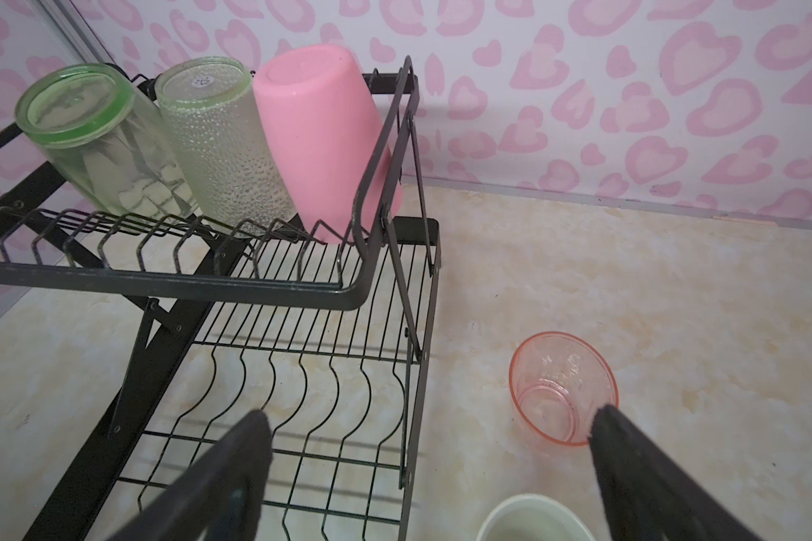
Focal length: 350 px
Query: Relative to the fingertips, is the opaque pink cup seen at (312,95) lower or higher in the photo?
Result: higher
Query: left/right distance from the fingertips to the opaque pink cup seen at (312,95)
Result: left: 5.8 centimetres
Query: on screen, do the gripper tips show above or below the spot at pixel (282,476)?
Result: above
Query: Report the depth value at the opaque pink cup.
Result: 18.5 centimetres
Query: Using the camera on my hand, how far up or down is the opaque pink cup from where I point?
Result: up: 6.2 centimetres
